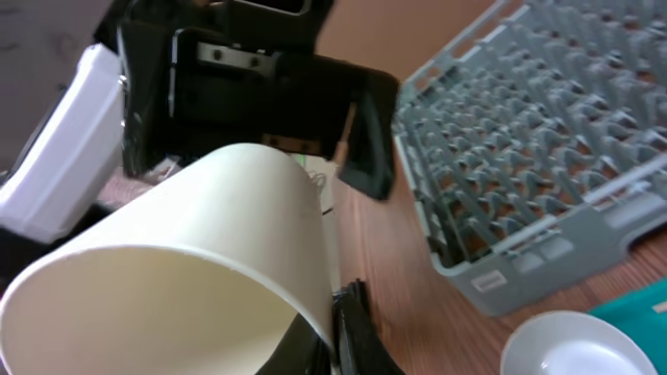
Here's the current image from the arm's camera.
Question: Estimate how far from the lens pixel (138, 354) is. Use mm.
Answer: 91 mm

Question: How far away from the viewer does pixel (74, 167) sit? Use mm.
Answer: 267 mm

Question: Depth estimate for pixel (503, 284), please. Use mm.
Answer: 367 mm

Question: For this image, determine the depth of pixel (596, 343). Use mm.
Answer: 315 mm

